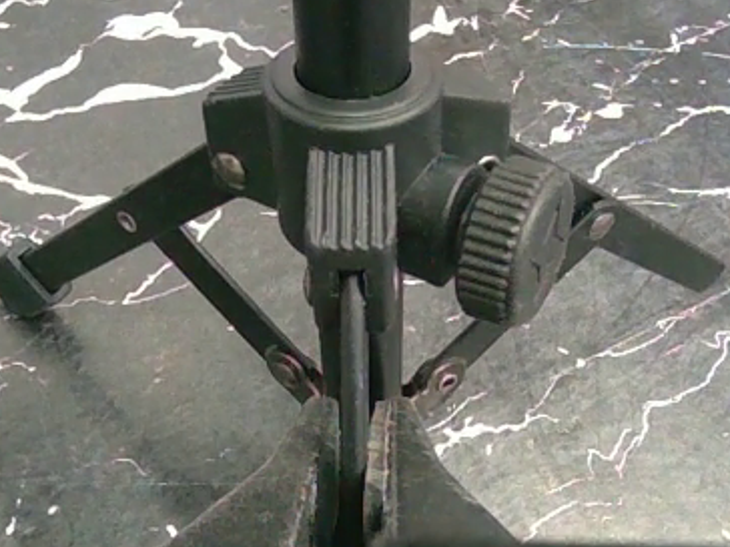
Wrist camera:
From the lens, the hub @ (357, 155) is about 12.6 centimeters away.
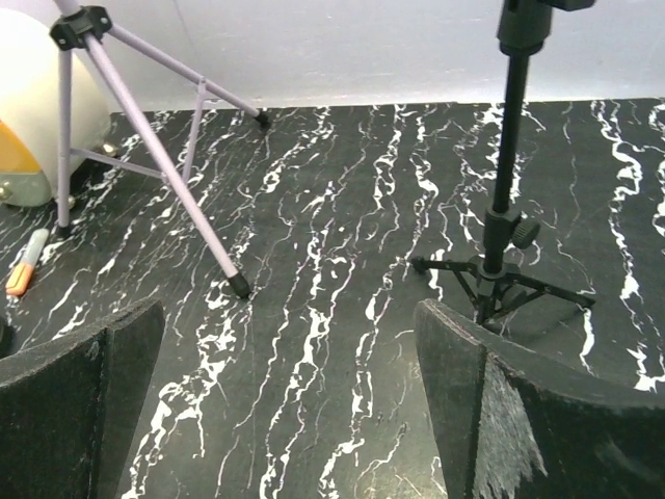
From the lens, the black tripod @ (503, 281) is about 36.7 centimeters away.
